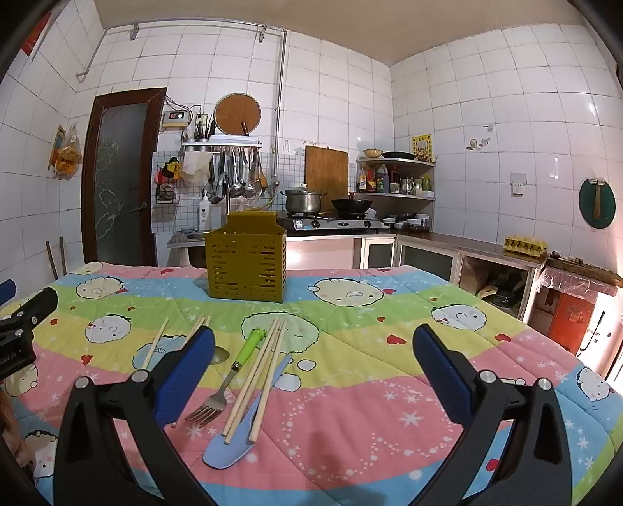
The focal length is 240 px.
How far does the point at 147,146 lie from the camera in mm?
1305

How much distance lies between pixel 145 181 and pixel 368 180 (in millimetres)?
1898

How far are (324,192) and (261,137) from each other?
2.324ft

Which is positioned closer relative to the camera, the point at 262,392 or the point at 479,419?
the point at 479,419

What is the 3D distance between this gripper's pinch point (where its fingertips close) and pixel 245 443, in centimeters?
12.8

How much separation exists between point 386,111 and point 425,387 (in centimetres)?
274.0

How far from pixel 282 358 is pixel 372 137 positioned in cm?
242.5

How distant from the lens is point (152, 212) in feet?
4.710

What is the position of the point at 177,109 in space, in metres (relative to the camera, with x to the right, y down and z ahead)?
(-1.004, -1.087, 1.334)

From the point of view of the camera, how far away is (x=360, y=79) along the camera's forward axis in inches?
78.38

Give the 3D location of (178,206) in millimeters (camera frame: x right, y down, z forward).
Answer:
(-966, -354, 1520)

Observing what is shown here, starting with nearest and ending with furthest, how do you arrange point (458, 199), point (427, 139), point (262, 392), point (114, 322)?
point (262, 392) → point (114, 322) → point (458, 199) → point (427, 139)

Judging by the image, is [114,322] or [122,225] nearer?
[114,322]

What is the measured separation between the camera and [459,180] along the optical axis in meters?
1.722

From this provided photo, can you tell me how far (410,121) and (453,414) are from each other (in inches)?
105.08

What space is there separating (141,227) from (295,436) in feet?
5.906

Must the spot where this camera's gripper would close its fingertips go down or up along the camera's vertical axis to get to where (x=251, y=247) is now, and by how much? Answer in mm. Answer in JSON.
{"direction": "up", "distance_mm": 51}

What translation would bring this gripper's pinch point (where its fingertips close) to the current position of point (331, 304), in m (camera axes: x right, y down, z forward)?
(0.034, 0.052, 0.299)

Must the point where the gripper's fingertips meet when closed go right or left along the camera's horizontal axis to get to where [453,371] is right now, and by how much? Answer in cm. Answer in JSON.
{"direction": "right", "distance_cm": 4.9}

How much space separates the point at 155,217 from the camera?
1453 mm

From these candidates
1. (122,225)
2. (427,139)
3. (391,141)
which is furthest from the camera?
(391,141)

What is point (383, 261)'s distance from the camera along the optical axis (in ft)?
5.699

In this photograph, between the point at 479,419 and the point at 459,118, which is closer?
the point at 479,419

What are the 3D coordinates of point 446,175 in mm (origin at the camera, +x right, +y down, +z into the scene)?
(1200, -719, 1828)

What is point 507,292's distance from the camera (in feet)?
3.644

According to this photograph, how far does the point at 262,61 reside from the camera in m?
1.527

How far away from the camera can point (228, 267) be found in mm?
437
